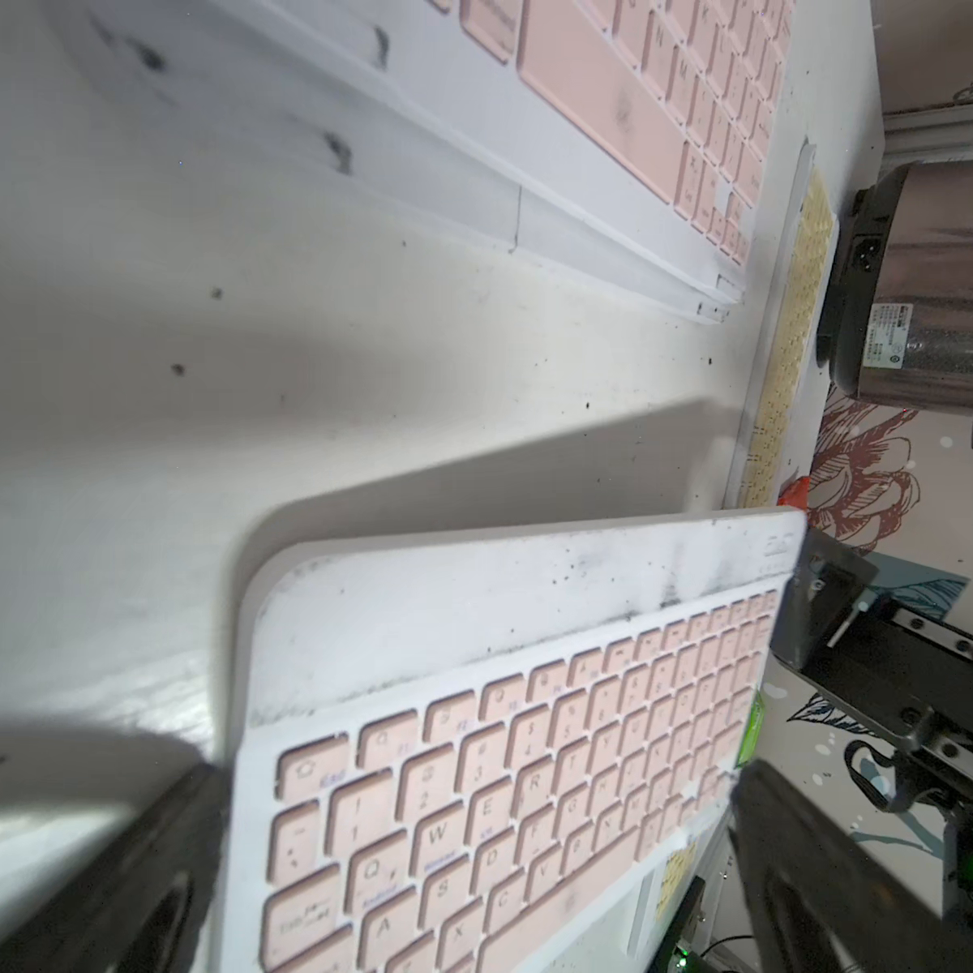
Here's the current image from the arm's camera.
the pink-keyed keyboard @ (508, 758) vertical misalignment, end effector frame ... Down 0.031 m.
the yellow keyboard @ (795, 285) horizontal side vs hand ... Right.
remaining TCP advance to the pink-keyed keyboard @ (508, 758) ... 0.029 m.
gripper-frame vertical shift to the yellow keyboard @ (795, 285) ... Up 0.031 m.
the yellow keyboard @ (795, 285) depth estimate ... 0.350 m.
